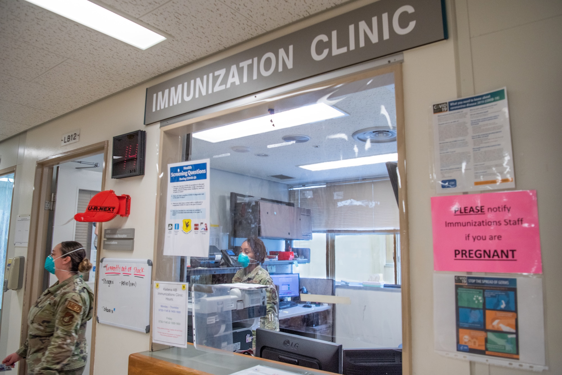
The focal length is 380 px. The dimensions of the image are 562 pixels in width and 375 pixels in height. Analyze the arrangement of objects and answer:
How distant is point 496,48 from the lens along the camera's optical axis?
3.92 feet

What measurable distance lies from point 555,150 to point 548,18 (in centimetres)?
40

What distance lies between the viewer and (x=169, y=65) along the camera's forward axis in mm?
2168

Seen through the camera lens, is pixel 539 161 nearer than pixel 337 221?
Yes

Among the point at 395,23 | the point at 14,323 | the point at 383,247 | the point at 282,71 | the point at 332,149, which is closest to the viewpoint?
the point at 395,23

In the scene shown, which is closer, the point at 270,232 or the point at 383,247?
the point at 383,247

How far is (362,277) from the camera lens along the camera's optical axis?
2131 millimetres

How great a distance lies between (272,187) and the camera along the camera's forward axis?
271cm

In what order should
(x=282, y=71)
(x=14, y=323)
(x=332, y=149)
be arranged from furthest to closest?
(x=14, y=323), (x=332, y=149), (x=282, y=71)

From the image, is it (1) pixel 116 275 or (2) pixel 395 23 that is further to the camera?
(1) pixel 116 275

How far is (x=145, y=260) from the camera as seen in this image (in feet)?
7.05

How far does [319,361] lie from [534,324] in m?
0.84

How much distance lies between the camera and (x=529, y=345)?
105 cm

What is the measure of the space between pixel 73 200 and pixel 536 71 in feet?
12.1

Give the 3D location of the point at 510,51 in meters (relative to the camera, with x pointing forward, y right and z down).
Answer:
(1.17, 0.71, -0.42)

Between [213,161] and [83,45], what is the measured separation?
89 cm

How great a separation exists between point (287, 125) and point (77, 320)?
1682 millimetres

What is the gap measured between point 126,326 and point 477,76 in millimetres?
2148

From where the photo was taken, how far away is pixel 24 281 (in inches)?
125

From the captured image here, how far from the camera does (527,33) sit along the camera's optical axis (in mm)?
1145

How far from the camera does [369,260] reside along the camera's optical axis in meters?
2.13

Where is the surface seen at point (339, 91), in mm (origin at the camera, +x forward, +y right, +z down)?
(1594, 245, -406)

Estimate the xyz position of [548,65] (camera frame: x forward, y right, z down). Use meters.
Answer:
(1.10, 0.78, -0.35)
